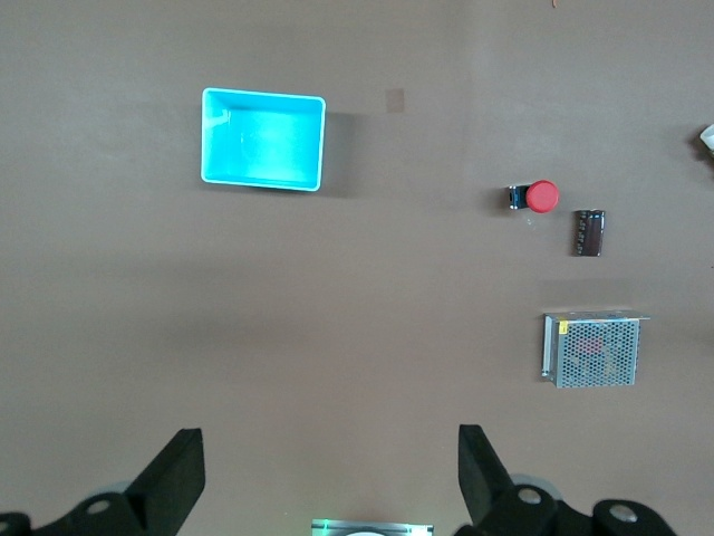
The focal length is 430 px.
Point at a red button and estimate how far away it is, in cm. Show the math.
Location: (541, 195)
Endpoints: (526, 196), (558, 196)
Size in pixels = 558 - 526 = 32 px
True size: about 3.9 cm
Distance = focal length * true size / size in pixels = 430 * 3.9 / 32 = 52.4 cm
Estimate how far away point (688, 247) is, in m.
0.594
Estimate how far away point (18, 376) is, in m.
0.639
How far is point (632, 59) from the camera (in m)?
0.549
